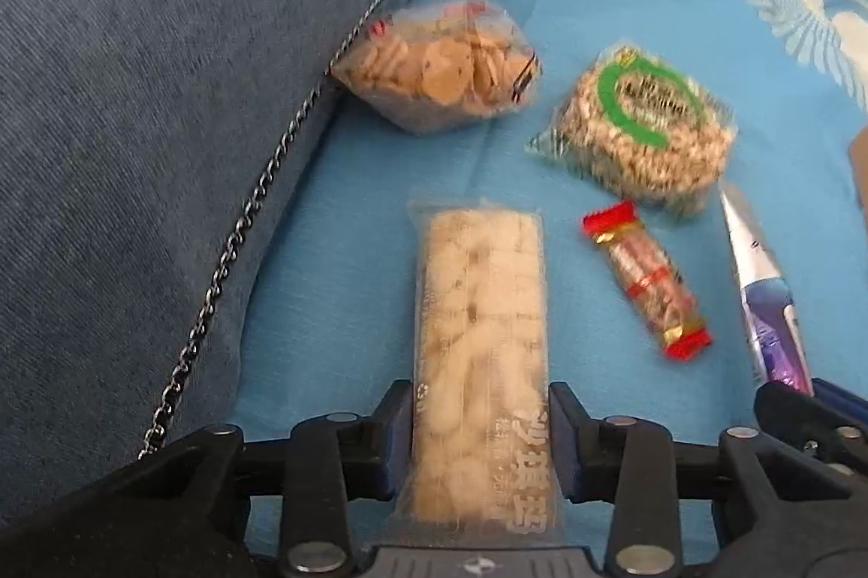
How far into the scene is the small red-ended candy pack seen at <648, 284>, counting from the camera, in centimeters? The small red-ended candy pack seen at <648, 284> sits about 21.6 cm away.
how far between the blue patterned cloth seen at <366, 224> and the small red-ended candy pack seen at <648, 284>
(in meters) About 0.114 m apart.
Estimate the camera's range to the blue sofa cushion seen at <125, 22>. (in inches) 3.2 in or so.
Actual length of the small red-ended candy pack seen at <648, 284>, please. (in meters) Estimated 0.072 m.
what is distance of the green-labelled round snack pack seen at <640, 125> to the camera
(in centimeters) The camera is 23.9 cm from the green-labelled round snack pack seen at <640, 125>.
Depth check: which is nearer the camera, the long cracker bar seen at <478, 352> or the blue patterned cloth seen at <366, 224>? I'd say the long cracker bar.
